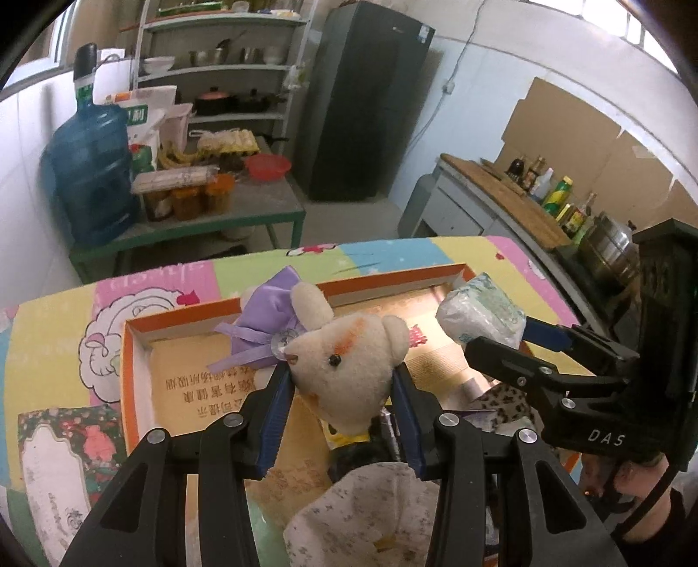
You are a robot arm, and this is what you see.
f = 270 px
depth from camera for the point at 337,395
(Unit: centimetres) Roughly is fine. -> approx. 11 cm
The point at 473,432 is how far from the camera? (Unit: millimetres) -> approx. 69 mm
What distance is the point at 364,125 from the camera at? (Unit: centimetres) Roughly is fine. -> approx. 154 cm
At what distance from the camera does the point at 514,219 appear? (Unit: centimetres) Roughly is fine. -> approx. 74 cm
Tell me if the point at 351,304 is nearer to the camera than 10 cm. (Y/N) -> N
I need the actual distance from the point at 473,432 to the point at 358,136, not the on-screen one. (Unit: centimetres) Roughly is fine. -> approx. 191 cm
